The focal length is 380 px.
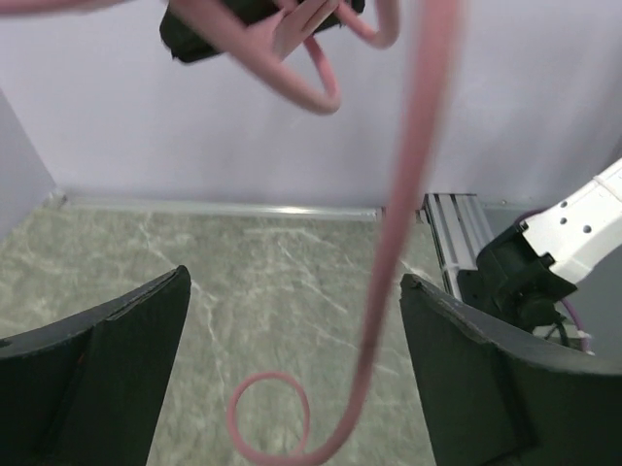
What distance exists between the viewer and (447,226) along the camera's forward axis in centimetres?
63.4

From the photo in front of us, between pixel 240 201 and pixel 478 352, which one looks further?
pixel 240 201

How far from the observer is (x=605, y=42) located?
0.517m

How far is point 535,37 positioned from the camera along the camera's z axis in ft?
1.700

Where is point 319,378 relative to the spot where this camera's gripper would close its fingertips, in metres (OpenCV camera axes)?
(0.017, 0.149, 0.293)

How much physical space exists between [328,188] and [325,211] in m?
0.052

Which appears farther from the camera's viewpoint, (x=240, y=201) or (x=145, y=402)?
(x=240, y=201)

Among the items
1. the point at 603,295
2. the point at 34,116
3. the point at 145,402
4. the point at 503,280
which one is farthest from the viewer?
the point at 34,116

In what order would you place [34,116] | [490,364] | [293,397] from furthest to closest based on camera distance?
[34,116], [293,397], [490,364]

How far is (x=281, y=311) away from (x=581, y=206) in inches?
14.02

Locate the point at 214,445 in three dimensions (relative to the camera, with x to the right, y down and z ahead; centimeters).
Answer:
(-9.8, 21.6, 38.9)

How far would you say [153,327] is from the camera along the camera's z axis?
4.53 inches

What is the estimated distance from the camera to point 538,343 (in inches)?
3.23

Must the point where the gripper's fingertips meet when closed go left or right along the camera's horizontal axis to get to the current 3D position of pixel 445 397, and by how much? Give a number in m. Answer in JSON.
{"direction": "right", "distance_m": 0.042}

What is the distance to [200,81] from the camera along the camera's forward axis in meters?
0.584

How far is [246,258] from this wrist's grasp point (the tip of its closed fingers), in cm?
44.5

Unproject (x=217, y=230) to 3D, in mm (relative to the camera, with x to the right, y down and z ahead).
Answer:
(-153, -8, 632)

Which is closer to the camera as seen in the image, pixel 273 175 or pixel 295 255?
pixel 295 255

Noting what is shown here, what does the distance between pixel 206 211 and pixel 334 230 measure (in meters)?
0.229

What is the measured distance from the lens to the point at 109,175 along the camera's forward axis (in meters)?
0.713

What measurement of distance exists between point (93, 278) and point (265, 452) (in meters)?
0.359

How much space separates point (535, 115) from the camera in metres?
0.589

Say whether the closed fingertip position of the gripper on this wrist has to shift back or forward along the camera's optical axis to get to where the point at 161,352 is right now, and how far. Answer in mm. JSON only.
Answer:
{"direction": "back", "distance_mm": 27}

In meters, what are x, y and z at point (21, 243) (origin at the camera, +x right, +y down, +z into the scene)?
(-0.468, 0.013, 0.612)

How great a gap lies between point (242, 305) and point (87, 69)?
1.434 ft

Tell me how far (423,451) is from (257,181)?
49.8cm

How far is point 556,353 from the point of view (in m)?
0.073
